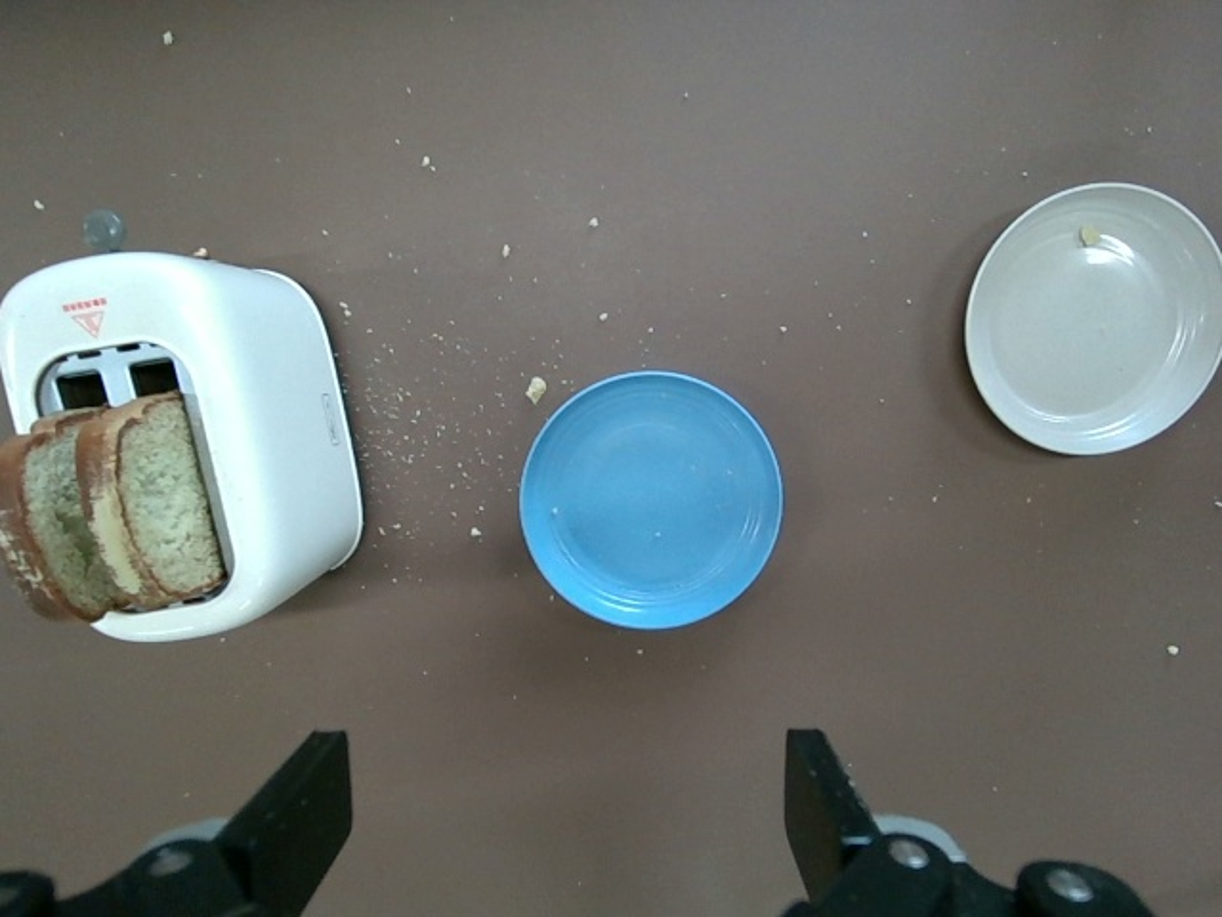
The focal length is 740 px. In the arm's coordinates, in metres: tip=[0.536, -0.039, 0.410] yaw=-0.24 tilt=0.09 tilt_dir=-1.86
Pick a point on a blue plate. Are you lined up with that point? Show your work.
Blue plate: at (652, 478)
Spot straight below the gripper: (606, 454)
Offset right in the picture ≈ 0.035 m
Offset up in the picture ≈ -0.020 m
Picture right, in the arm's axes = (cos(yaw), sin(yaw)) = (cos(-0.24), sin(-0.24)) = (0.971, -0.238)
Picture up, in the arm's axes = (-sin(yaw), cos(yaw)) = (0.238, 0.971)
Move = offset right × picture right + offset up × picture up = 0.035 × (0.971, -0.238) + (-0.020) × (0.238, 0.971) = (0.029, -0.028) m
Goal = tip + move = (0.536, -0.039) + (0.029, -0.028) = (0.565, -0.067) m
Length of the move = √(0.029² + (-0.028)²) = 0.040 m
Lined up (within 0.02 m)? 0.040 ≥ 0.02, so no
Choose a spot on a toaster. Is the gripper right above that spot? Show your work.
Toaster: at (104, 329)
Spot straight below the gripper: (606, 454)
Offset right in the picture ≈ -0.268 m
Offset up in the picture ≈ 0.098 m
Picture right, in the arm's axes = (cos(yaw), sin(yaw)) = (cos(-0.24), sin(-0.24)) = (0.971, -0.238)
Picture up, in the arm's axes = (-sin(yaw), cos(yaw)) = (0.238, 0.971)
Move = offset right × picture right + offset up × picture up = -0.268 × (0.971, -0.238) + 0.098 × (0.238, 0.971) = (-0.237, 0.159) m
Goal = tip + move = (0.536, -0.039) + (-0.237, 0.159) = (0.299, 0.120) m
Length of the move = √((-0.237)² + 0.159²) = 0.285 m
Lined up (within 0.02 m)? 0.285 ≥ 0.02, so no
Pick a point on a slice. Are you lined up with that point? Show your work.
Slice: at (138, 463)
Spot straight below the gripper: (606, 454)
Offset right in the picture ≈ -0.228 m
Offset up in the picture ≈ 0.032 m
Picture right, in the arm's axes = (cos(yaw), sin(yaw)) = (cos(-0.24), sin(-0.24)) = (0.971, -0.238)
Picture up, in the arm's axes = (-sin(yaw), cos(yaw)) = (0.238, 0.971)
Move = offset right × picture right + offset up × picture up = -0.228 × (0.971, -0.238) + 0.032 × (0.238, 0.971) = (-0.214, 0.085) m
Goal = tip + move = (0.536, -0.039) + (-0.214, 0.085) = (0.322, 0.046) m
Length of the move = √((-0.214)² + 0.085²) = 0.230 m
Lined up (within 0.02 m)? 0.230 ≥ 0.02, so no
